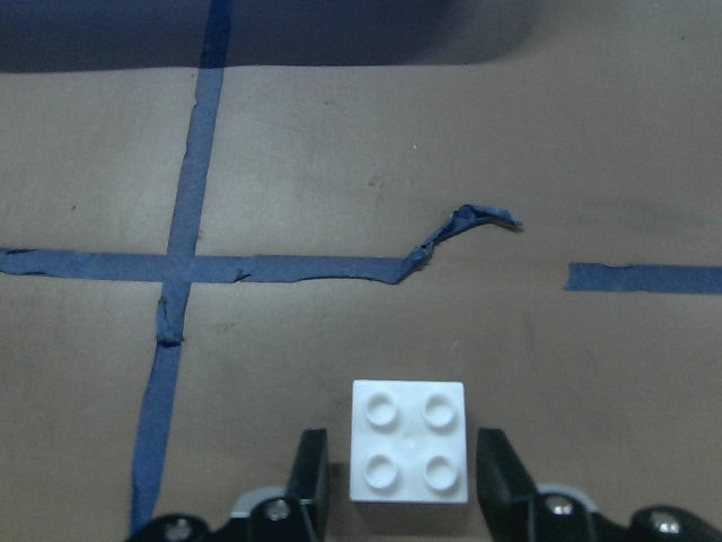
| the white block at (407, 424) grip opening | 1.2 inches |
